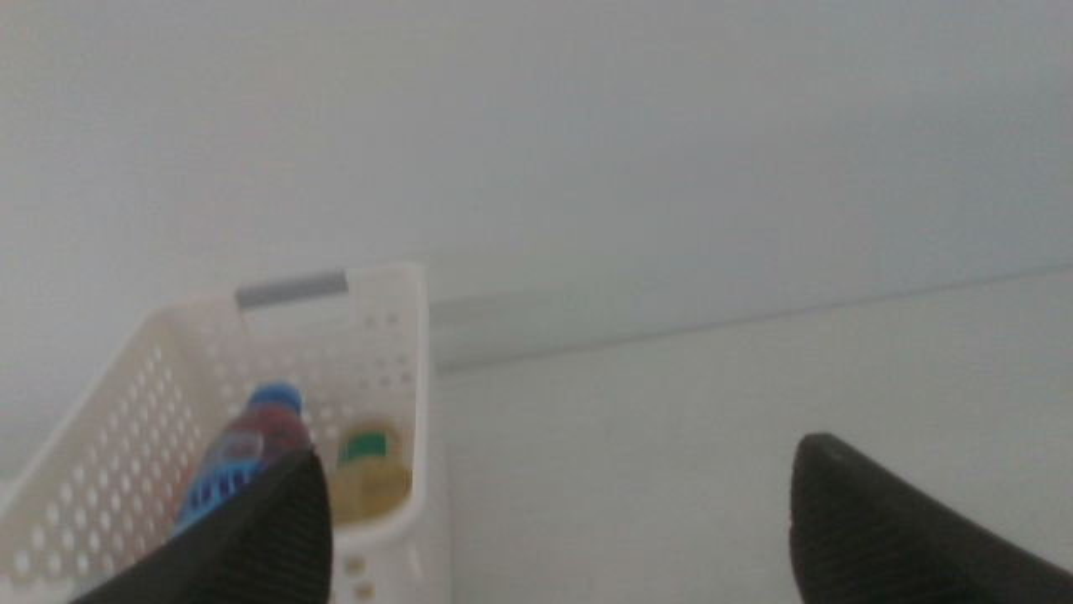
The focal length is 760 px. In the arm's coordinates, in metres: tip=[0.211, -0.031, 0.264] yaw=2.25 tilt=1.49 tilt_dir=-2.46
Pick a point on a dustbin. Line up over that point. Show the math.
Dustbin: pixel (394, 363)
Where the gripper would land: below the picture
Gap right in the picture ≈ -0.122 m
Gap up in the picture ≈ 0.367 m
Picture right, in the arm's axes = (cos(yaw), sin(yaw)) = (cos(2.25), sin(2.25)) = (-0.628, 0.778)
Picture up, in the arm's axes = (-sin(yaw), cos(yaw)) = (-0.778, -0.628)
Move = gap right × picture right + gap up × picture up = -0.122 × (-0.628, 0.778) + 0.367 × (-0.778, -0.628) = (-0.209, -0.325) m
Target = tip + move = (0.211, -0.031) + (-0.209, -0.325) = (0.002, -0.356) m
Distance to move = √((-0.209)² + (-0.325)²) = 0.386 m
Lined up already (within 0.02 m)? 0.386 ≥ 0.02, so no
